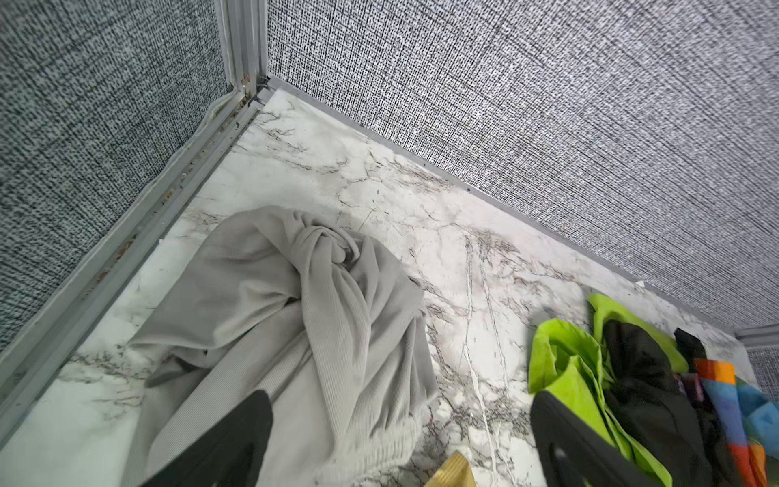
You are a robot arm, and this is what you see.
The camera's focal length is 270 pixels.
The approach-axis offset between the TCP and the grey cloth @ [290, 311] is 4.4 inches.
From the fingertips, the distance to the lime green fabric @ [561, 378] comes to 12.9 inches.
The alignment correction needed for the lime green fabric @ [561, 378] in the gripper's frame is 7.9 inches right and 7.7 inches down.
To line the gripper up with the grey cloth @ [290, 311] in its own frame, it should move 3.3 inches left and 2.0 inches down.
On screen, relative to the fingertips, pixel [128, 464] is lower.
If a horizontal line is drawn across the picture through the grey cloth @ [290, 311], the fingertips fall below it.
